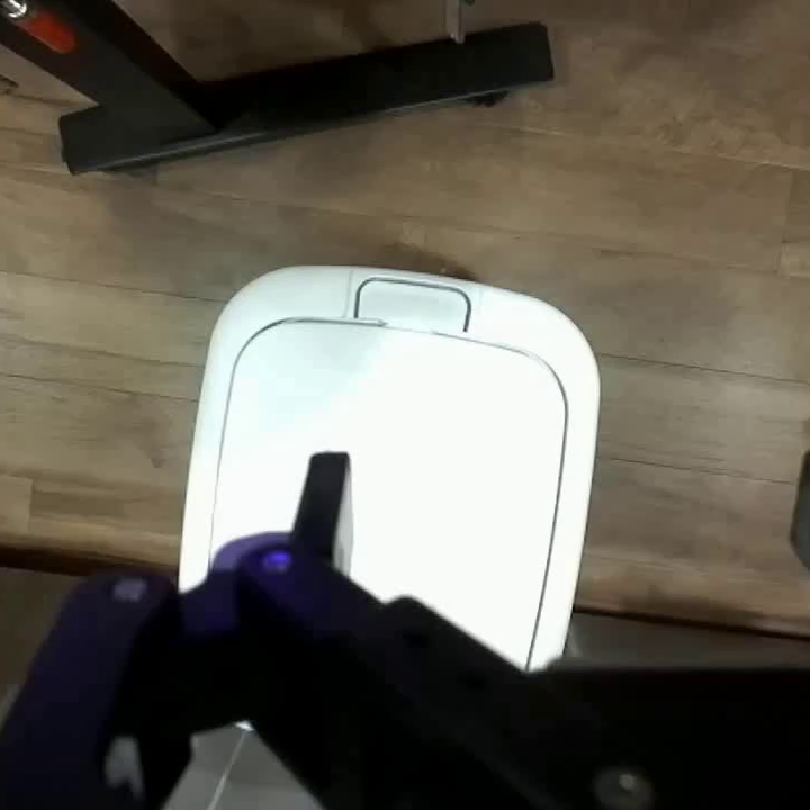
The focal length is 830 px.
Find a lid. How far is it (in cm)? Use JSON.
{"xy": [421, 428], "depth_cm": 62.8}
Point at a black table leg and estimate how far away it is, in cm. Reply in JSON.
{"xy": [309, 95], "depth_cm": 111.2}
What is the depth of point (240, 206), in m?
1.170
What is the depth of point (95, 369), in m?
1.206
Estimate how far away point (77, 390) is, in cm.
121.1
